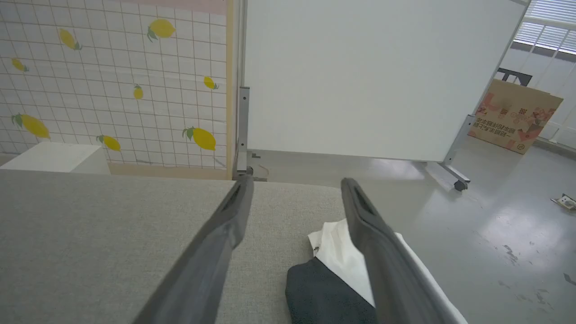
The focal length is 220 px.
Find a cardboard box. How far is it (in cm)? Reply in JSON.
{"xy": [513, 116], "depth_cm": 168.8}
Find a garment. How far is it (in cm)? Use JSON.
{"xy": [335, 257], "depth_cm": 24.5}
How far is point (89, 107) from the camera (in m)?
0.734
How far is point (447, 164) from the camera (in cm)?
121.0
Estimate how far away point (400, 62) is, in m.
0.941
